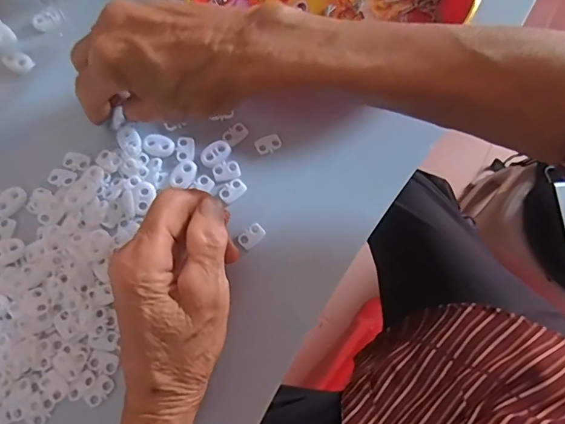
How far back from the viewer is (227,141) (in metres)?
0.33

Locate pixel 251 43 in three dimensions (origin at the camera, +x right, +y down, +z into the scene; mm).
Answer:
(-16, -87, 237)

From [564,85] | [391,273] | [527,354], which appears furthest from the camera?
[391,273]

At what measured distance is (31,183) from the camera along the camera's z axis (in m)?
0.31

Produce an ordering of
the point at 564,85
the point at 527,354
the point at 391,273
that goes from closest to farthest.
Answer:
the point at 564,85 < the point at 527,354 < the point at 391,273

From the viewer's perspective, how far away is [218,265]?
237 millimetres

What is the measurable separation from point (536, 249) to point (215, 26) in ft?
2.18

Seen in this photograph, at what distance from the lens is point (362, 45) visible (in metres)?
0.24

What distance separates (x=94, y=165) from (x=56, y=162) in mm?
27

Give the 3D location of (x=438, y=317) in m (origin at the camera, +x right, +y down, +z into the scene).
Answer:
(0.162, 0.110, 0.474)

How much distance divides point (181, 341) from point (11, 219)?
0.535 feet

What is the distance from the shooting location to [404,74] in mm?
235

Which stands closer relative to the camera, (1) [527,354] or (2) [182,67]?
(2) [182,67]

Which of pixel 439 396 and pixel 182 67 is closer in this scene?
pixel 182 67

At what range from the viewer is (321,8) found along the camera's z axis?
0.35 metres

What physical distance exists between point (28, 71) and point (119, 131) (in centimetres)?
8.4

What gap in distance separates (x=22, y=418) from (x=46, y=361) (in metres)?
0.03

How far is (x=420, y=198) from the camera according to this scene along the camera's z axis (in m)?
0.57

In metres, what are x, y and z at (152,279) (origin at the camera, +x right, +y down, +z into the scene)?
(-0.065, 0.033, 0.227)

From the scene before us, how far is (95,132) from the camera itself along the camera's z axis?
32.5 centimetres

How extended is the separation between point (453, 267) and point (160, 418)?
0.38 meters

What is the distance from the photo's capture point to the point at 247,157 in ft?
1.06

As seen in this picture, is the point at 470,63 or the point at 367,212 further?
the point at 367,212
